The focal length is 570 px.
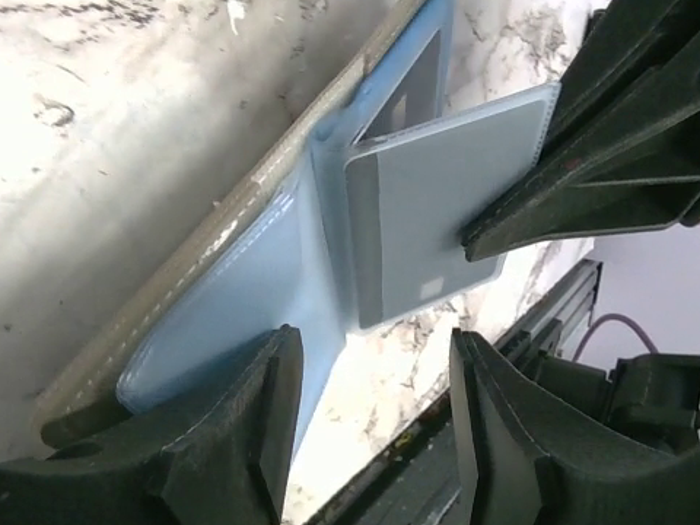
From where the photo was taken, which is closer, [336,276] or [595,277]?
[336,276]

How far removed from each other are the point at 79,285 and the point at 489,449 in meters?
0.087

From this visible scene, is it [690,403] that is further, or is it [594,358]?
[594,358]

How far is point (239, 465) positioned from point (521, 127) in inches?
4.08

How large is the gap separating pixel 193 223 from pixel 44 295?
3.8 centimetres

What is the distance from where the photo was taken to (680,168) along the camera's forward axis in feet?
0.556

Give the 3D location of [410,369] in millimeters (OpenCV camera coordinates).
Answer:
(30, 52, 277)

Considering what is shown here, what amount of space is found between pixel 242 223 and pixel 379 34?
6.0 cm

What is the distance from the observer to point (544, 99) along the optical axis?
139 millimetres

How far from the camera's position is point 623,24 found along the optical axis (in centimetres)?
15.2

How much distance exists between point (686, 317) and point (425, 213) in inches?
26.13

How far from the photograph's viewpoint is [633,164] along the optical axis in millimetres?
168

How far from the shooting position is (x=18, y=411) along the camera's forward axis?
4.54 inches

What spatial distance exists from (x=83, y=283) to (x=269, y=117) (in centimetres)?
6.5

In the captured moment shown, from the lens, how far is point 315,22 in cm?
16.6

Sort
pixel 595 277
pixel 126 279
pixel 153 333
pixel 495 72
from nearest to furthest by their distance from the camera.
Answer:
pixel 153 333, pixel 126 279, pixel 495 72, pixel 595 277

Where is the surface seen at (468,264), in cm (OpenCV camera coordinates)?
(4.0, 0.1, 19.0)

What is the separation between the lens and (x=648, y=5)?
0.484 ft

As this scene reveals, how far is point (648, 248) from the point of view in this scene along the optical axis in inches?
27.06

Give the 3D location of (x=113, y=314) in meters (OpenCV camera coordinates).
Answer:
(-0.051, 0.011, 0.129)

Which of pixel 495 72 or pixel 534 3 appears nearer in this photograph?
pixel 495 72

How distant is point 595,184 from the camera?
0.165 meters

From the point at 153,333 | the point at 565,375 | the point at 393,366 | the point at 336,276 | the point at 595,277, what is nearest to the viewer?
the point at 153,333
